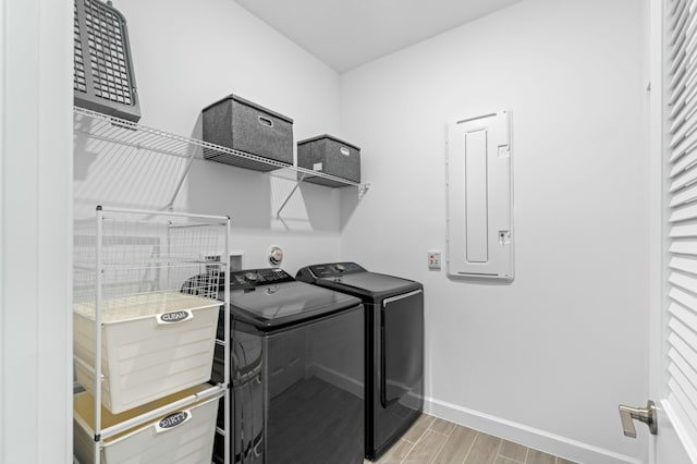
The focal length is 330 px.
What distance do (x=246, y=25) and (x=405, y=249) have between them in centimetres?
190

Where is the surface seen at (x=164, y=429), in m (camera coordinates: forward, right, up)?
(1.18, -0.65, -0.70)

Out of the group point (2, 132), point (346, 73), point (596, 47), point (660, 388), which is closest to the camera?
point (2, 132)

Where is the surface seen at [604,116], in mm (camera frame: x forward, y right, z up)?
(1857, 1442, 652)

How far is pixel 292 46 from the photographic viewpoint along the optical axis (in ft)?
8.25

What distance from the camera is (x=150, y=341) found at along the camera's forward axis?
1148 millimetres

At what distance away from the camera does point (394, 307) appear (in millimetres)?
2086

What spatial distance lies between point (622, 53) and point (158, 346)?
2658 mm

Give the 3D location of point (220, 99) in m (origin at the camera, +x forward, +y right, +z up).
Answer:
(1.87, -0.72, 0.75)

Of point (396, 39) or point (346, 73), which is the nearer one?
point (396, 39)

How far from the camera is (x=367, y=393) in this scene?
195 cm

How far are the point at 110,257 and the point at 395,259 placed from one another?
1.83 m

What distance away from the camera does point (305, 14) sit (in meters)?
2.23

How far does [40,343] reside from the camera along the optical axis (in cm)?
42

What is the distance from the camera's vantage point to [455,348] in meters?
2.32

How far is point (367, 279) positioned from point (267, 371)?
1.13 m

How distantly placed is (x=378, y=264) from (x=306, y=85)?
1543 mm

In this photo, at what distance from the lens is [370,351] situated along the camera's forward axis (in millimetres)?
1953

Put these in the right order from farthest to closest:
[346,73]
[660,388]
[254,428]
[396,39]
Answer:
[346,73], [396,39], [254,428], [660,388]

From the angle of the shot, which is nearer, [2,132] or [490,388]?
[2,132]

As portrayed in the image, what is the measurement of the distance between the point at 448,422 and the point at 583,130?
2.07m

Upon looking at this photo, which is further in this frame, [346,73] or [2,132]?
[346,73]

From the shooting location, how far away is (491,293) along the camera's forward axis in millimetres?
2184
